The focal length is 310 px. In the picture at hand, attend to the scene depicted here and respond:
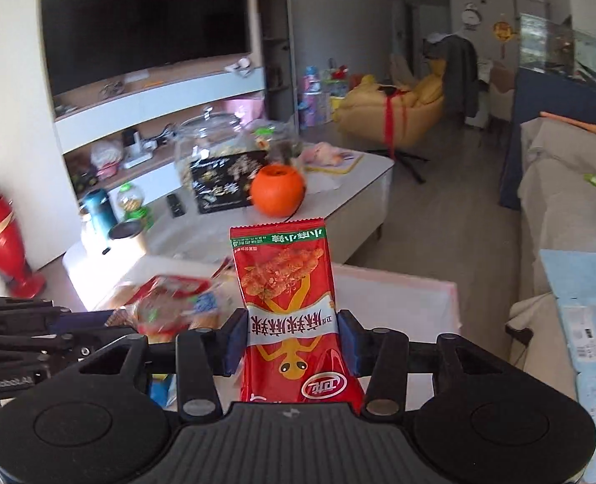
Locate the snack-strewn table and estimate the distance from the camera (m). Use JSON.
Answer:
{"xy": [91, 295], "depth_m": 0.645}

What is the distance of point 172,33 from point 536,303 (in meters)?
2.385

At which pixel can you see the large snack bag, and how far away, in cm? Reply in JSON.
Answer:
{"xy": [293, 316], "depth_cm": 11.9}

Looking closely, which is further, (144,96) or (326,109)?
(326,109)

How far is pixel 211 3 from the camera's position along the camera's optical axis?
1.746 m

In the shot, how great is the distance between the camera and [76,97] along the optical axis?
132.8 cm

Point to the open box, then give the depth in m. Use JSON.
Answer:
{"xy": [404, 295], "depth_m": 0.373}

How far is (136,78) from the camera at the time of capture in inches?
64.20

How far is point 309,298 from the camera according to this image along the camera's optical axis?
0.120 metres

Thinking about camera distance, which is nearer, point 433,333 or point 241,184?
point 433,333

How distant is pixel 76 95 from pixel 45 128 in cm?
30.0

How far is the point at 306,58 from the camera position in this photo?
3.008 m

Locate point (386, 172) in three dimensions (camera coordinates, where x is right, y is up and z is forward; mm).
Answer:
(347, 271, 1158)

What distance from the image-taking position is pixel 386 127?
1757 mm

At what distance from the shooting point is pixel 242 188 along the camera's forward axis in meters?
0.907

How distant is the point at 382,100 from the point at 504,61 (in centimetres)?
401.9

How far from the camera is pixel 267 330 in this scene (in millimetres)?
118

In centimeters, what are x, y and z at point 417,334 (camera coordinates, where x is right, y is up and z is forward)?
(14.8, -11.4, 35.4)

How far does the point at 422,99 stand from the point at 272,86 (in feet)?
4.784
